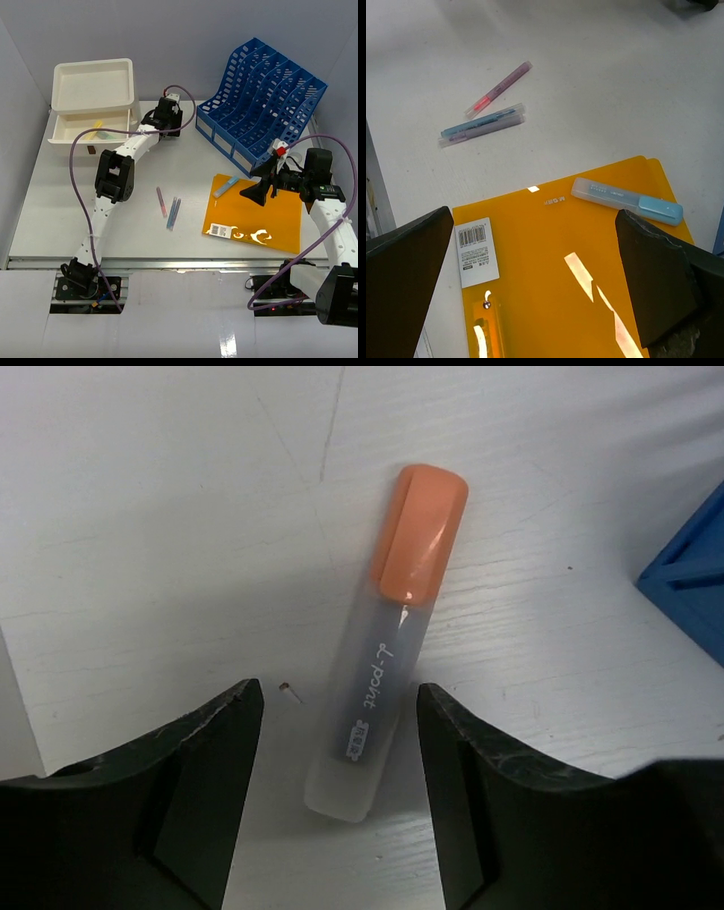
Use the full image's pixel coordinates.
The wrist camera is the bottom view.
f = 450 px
How far must the end effector move forward until its tips are level with the highlighter seen at (385, 672) (meters)? Leave out the unit.
Answer: 0.006
The highlighter seen at (385, 672) sideways from the fingers: how far (meters)? Leave out the unit. Positive means right.
Answer: 0.016
